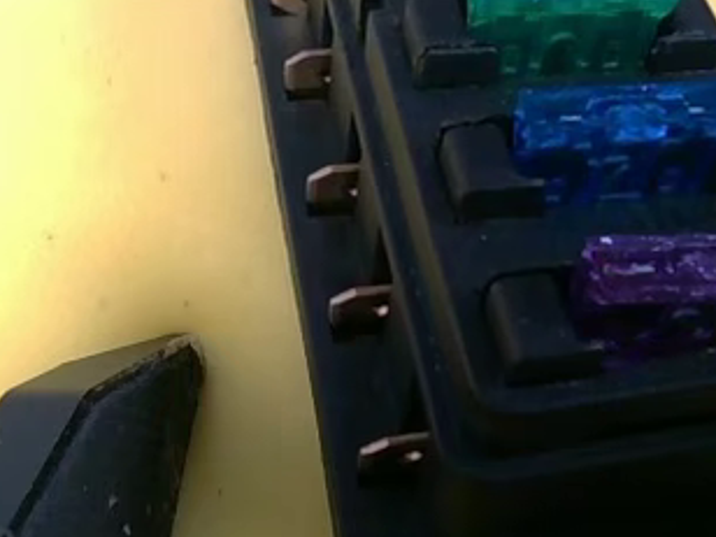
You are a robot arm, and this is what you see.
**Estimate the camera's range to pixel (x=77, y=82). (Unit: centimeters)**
13.0cm

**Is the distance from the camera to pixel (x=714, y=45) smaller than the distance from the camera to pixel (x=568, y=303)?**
no

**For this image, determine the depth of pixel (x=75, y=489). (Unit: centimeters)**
7.0cm

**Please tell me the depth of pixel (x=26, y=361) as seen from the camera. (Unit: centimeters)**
10.4cm

